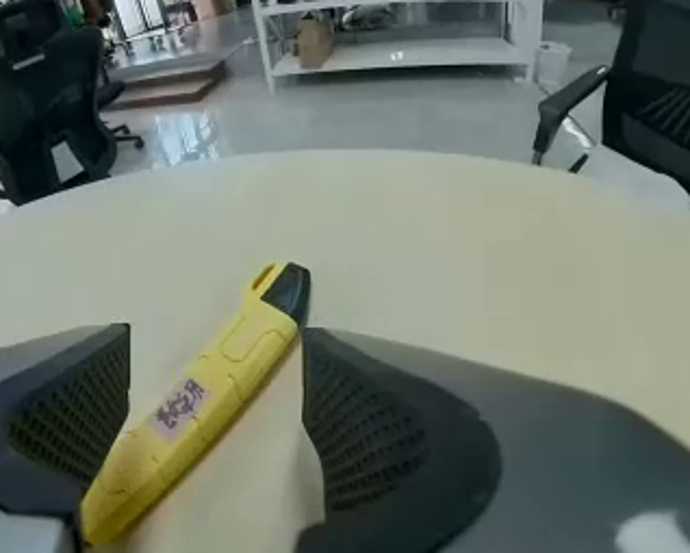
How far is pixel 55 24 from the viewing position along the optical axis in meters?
0.44

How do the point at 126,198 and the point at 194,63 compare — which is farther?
the point at 194,63

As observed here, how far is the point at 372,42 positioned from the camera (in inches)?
93.02

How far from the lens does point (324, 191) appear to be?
0.761 ft

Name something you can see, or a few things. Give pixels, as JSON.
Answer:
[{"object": "knife", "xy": [187, 408]}]

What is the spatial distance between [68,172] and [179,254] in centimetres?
110.6

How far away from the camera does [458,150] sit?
5.465 ft

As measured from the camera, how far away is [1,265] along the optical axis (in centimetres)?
16.9

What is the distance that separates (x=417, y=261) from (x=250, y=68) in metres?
3.23

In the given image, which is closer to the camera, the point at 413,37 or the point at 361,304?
the point at 361,304

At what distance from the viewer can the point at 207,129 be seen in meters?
1.91

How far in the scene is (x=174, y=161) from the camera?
166.0 cm

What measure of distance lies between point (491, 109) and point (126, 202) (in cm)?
222.3

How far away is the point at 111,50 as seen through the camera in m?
3.06

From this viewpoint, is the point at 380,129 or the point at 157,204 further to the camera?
the point at 380,129

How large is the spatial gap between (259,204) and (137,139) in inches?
88.37

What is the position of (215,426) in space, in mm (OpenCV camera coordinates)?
(-44, 60, 121)

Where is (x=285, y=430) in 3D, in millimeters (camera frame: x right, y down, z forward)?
(-20, 60, 130)
